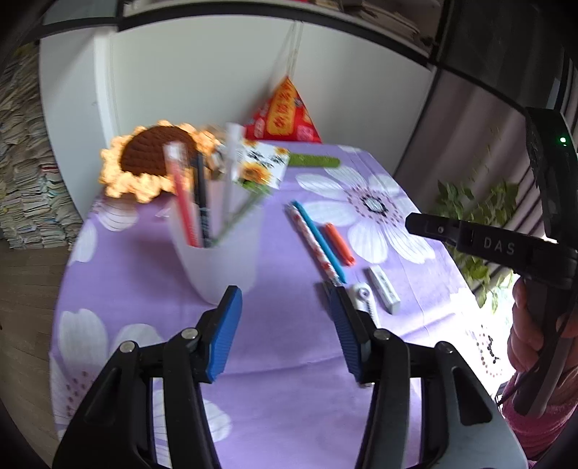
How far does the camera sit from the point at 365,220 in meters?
0.334

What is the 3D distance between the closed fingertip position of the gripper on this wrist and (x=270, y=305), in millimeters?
95

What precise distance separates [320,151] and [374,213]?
19.8 cm

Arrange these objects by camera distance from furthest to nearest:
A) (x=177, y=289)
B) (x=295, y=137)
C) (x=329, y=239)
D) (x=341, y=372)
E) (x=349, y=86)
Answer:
(x=349, y=86)
(x=295, y=137)
(x=329, y=239)
(x=177, y=289)
(x=341, y=372)

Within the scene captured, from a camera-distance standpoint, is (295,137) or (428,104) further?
(428,104)

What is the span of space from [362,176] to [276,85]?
37.3cm

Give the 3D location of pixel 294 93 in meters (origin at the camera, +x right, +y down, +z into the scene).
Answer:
(0.010, -0.360, 0.481)

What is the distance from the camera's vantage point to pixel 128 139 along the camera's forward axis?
0.924 feet

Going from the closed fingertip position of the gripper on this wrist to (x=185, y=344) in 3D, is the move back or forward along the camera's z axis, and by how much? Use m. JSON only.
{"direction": "back", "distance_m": 0.062}

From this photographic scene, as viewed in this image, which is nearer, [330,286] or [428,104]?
[330,286]

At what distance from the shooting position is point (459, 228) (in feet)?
0.342

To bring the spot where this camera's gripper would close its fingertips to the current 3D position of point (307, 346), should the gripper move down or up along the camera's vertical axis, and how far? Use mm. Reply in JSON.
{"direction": "down", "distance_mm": 71}

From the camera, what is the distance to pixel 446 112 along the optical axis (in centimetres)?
60.3

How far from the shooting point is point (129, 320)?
168mm

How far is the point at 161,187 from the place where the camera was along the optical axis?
0.820ft

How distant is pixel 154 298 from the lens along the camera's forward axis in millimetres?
192

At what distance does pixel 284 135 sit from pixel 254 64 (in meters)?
0.237

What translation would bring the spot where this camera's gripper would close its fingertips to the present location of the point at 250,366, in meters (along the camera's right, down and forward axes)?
(-0.035, 0.082, 0.040)

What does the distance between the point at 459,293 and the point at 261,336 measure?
0.297 metres

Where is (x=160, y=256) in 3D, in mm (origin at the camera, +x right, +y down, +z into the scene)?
(-152, 24, 228)

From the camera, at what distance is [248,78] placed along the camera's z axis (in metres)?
0.489

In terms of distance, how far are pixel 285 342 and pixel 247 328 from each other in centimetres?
3.8

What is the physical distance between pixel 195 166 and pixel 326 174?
283 mm

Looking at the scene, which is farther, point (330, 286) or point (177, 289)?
point (330, 286)

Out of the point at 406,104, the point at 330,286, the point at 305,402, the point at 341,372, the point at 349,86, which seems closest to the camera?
the point at 305,402

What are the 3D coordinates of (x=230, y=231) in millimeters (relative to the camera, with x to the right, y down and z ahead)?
(-50, -4, 179)

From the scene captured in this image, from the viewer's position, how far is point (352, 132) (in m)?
0.703
